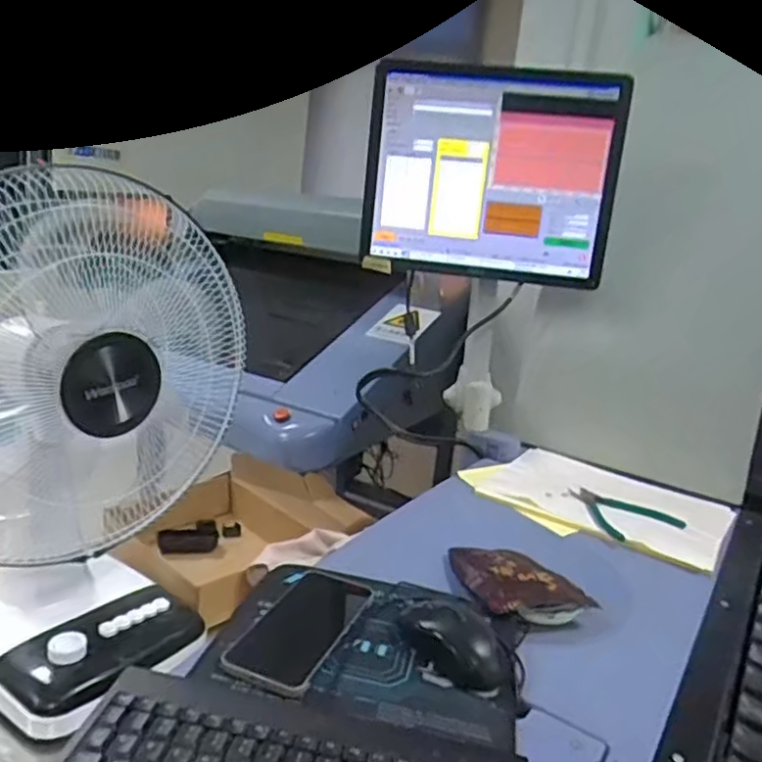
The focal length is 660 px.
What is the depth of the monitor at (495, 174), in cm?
98.6
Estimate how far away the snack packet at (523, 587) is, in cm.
74.2
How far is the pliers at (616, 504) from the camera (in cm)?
90.6
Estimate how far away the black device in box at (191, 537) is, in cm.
125.8
